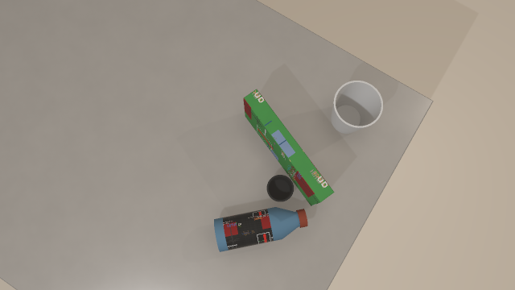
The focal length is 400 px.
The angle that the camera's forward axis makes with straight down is 12°.
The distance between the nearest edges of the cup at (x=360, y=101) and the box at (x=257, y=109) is 83 mm.
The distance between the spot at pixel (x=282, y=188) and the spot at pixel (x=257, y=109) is 161 mm.
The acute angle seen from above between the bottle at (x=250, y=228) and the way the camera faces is 78°.
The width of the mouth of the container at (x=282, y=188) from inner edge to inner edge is 41 mm.
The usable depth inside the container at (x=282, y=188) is 26 mm.
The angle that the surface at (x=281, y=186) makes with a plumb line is 90°.
